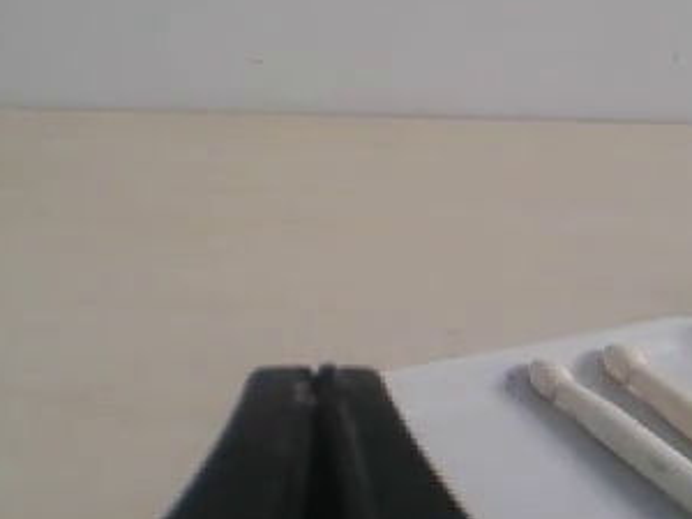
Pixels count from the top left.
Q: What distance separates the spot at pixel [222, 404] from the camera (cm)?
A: 43.6 cm.
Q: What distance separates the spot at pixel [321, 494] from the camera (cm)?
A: 9.6 cm.
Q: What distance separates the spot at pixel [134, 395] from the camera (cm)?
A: 44.0 cm.
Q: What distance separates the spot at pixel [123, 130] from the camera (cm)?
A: 63.9 cm.
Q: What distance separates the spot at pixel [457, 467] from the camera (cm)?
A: 42.3 cm.
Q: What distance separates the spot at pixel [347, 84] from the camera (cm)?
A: 64.8 cm.
